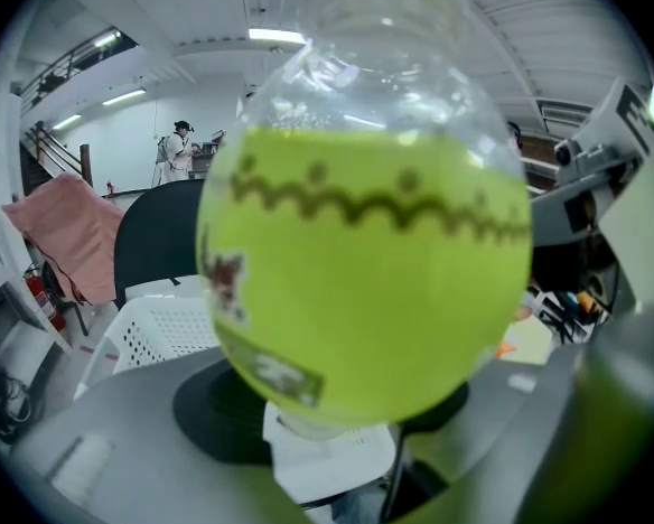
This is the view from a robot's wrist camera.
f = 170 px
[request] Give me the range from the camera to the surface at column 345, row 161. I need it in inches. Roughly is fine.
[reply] About 2 inches from the camera.
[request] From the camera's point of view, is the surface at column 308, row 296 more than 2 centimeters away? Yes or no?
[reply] yes
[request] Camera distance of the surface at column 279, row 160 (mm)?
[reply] Depth: 61 millimeters.
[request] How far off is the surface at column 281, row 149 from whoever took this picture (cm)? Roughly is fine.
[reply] That's 6 centimeters.
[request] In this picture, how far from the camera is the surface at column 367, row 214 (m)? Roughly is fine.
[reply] I'd estimate 0.06 meters.
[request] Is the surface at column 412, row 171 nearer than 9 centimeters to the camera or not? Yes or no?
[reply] yes
